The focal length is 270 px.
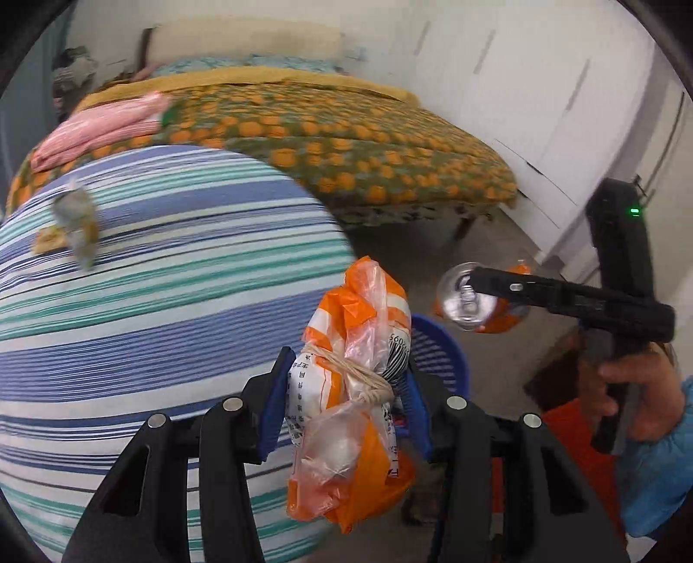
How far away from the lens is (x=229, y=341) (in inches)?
7.19

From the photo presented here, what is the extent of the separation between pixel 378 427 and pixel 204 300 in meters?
0.177

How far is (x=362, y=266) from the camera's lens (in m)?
0.114

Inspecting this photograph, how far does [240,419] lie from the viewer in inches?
2.74

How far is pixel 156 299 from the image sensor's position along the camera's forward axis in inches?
7.26

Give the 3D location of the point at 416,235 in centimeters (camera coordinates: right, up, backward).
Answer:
(32.7, 25.2, -118.1)

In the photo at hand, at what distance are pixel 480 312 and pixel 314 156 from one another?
0.496 m

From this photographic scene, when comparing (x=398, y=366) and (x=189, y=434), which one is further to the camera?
(x=398, y=366)

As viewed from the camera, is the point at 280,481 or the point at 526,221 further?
the point at 526,221

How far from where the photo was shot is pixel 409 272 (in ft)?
3.298

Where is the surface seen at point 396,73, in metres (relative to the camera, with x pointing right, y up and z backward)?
(0.512, 2.192, -1.979)

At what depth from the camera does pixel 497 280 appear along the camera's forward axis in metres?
0.153

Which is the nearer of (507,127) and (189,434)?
(189,434)

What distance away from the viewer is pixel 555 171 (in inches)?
46.72

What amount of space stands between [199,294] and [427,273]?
944mm

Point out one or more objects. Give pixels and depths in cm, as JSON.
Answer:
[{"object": "blue basket", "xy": [438, 346], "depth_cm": 54.3}, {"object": "tied orange-and-white bag", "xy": [353, 389], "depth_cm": 8.9}]

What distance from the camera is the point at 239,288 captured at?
0.709 ft

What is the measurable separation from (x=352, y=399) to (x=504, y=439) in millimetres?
53
